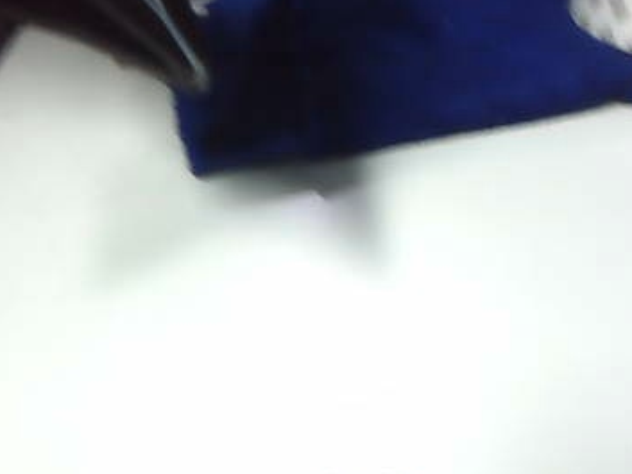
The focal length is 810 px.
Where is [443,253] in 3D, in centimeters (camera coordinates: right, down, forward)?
(4.6, 0.6, 29.1)

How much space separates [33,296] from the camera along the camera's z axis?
321mm

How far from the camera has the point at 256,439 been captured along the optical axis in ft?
0.77

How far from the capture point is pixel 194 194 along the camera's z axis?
36.2cm

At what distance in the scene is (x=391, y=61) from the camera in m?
0.40

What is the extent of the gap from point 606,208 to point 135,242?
0.19m

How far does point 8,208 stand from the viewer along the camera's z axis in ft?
1.26

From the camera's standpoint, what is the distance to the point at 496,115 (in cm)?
35.4

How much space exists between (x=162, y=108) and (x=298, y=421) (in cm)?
25.0

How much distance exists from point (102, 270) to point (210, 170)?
0.242 feet

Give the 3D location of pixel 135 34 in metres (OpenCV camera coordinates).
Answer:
(-0.039, -0.044, 0.182)

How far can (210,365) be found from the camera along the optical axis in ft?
0.87

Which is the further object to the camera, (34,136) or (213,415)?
(34,136)

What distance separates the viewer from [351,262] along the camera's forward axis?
29.9 cm

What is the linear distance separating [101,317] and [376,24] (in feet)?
0.72

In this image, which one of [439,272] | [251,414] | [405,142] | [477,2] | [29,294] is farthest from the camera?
[477,2]

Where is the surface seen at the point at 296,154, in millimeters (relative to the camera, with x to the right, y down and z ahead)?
(-9, -37, 367)

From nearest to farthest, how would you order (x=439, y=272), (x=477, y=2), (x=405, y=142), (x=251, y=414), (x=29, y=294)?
1. (x=251, y=414)
2. (x=439, y=272)
3. (x=29, y=294)
4. (x=405, y=142)
5. (x=477, y=2)

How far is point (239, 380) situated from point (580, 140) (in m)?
0.18

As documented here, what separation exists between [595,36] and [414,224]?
5.29 inches

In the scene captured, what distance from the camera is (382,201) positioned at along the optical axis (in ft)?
1.08

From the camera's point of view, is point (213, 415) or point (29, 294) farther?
point (29, 294)
